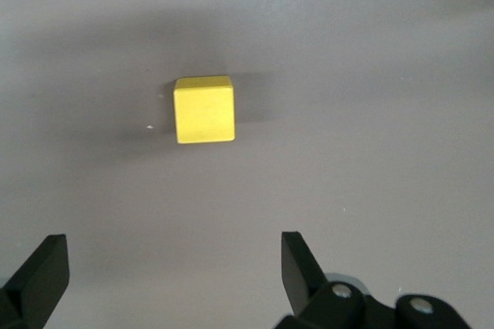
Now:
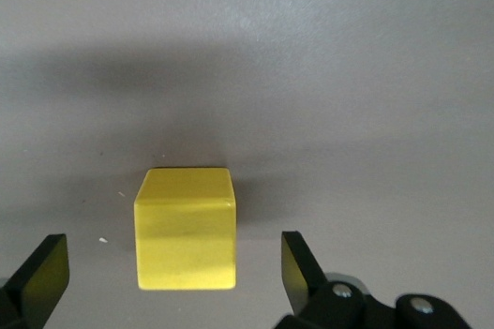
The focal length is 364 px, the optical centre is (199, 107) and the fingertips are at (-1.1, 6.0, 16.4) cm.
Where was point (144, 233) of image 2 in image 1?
[180, 108]
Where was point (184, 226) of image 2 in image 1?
[203, 103]
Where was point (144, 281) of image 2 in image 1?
[181, 138]
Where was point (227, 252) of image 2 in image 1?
[229, 117]
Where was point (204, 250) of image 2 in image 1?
[216, 116]
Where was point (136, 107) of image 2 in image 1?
[168, 40]
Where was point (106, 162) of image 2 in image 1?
[150, 77]
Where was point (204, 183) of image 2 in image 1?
[214, 81]
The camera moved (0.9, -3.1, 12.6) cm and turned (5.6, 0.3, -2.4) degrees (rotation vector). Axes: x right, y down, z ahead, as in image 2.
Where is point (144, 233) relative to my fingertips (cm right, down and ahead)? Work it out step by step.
In image 1: (180, 108)
Lens distortion: small
Without the rotation = (180, 108) rotated by (-5.6, -0.3, 2.4) degrees = (177, 143)
Parallax in y = 143 - 233 = -90 px
Pixels from centre = 143 - 107 = 36 px
Depth = (focal length × move down - pixels from centre × move ahead) / parallax = (364 × (-3.1) - 36 × 12.6) / (-90) = (-1128.4 - 453.6) / (-90) = -1582 / (-90) = 17.6 cm
Right of the camera = (x - centre x) × depth / focal length = (144 - 199) × 17.6 / 364 = -2.7 cm
Down from the camera = (y - centre y) × depth / focal length = (233 - 107) × 17.6 / 364 = 6.1 cm
From the fingertips = (right, down, depth) - fingertips = (-2.7, 6.1, 17.6) - (-1.1, 6.0, 16.4) = (-1.6, 0.1, 1.2) cm
If I closed now, would that point be between the fingertips? maybe
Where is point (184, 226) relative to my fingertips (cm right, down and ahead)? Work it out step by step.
In image 1: (203, 103)
Lens distortion: small
Without the rotation = (203, 103) rotated by (-5.6, -0.3, 2.4) degrees = (201, 139)
Parallax in y = 139 - 226 = -87 px
Pixels from centre = 139 - 107 = 32 px
Depth = (focal length × move down - pixels from centre × move ahead) / parallax = (364 × (-3.1) - 32 × 12.6) / (-87) = (-1128.4 - 403.2) / (-87) = -1531.6 / (-87) = 17.6 cm
Right of the camera = (x - centre x) × depth / focal length = (184 - 199) × 17.6 / 364 = -0.7 cm
Down from the camera = (y - centre y) × depth / focal length = (226 - 107) × 17.6 / 364 = 5.8 cm
From the fingertips = (right, down, depth) - fingertips = (-0.7, 5.8, 17.6) - (-1.1, 6.0, 16.4) = (0.4, -0.2, 1.2) cm
If I closed now, would that point be between the fingertips? maybe
